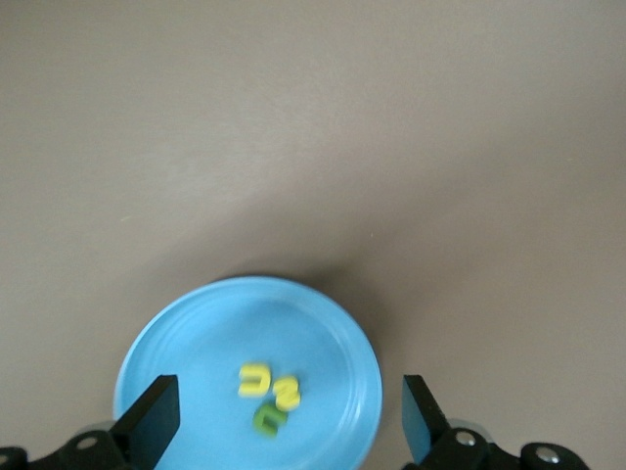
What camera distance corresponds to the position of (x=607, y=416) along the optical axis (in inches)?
13.65

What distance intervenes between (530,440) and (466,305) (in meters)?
0.146

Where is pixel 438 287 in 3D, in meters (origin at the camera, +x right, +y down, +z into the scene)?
(0.101, 0.039, 0.312)

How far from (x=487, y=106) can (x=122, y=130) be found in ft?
0.909

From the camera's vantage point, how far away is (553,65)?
0.982 ft

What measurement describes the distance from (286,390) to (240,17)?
0.282 meters

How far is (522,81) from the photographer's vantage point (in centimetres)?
29.8

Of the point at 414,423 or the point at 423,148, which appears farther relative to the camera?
the point at 423,148

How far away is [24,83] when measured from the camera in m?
0.260

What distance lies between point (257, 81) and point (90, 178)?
140 mm

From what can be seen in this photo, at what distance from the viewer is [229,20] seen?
0.883 feet

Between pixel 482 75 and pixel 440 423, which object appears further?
pixel 482 75

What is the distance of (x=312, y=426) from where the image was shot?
0.309m

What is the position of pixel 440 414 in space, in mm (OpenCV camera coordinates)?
(39, 55, 118)

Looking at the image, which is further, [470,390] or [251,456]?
[470,390]

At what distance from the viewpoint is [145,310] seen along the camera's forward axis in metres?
0.289

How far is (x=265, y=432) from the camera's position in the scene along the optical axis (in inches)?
11.89
